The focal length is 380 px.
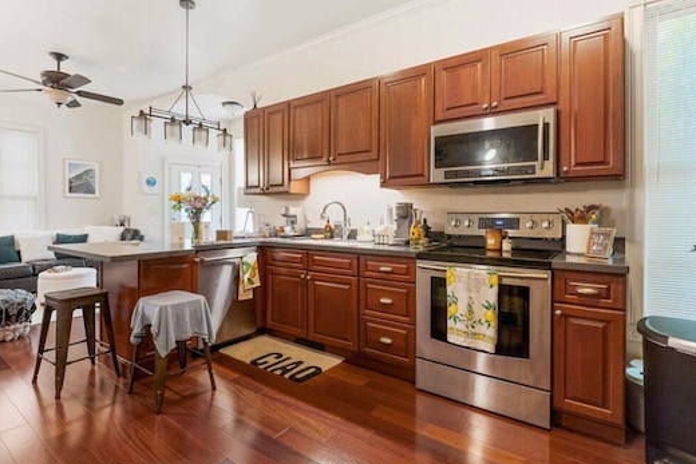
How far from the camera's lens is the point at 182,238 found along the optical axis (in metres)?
3.20

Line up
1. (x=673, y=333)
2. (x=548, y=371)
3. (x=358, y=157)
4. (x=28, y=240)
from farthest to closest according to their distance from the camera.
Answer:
(x=28, y=240)
(x=358, y=157)
(x=548, y=371)
(x=673, y=333)

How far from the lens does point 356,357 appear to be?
10.1 ft

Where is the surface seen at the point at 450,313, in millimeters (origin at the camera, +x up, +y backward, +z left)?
(-505, -2472, -627)

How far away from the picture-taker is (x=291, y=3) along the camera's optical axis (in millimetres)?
3235

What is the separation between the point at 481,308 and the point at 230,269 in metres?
2.00

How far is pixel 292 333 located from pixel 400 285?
46.6 inches

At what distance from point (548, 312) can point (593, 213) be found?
710 millimetres

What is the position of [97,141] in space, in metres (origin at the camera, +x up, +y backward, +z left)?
(1.59, -6.36, 4.40)

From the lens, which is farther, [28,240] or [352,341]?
[28,240]

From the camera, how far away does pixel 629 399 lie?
2.26 metres

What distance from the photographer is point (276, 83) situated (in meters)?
4.33

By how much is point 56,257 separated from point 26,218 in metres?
1.05

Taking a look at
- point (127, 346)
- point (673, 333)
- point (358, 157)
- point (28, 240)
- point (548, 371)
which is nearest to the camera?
point (673, 333)

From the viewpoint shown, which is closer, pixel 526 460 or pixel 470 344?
pixel 526 460

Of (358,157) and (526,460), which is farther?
(358,157)

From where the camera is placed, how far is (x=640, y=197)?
2456 mm

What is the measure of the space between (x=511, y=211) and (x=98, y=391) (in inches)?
122

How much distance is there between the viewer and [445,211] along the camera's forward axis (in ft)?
10.5

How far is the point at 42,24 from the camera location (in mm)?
3436

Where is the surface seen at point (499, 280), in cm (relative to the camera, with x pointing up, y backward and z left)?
(-28, -232, -87)

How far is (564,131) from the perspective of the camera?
96.3 inches

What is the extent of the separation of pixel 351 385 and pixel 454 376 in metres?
0.69
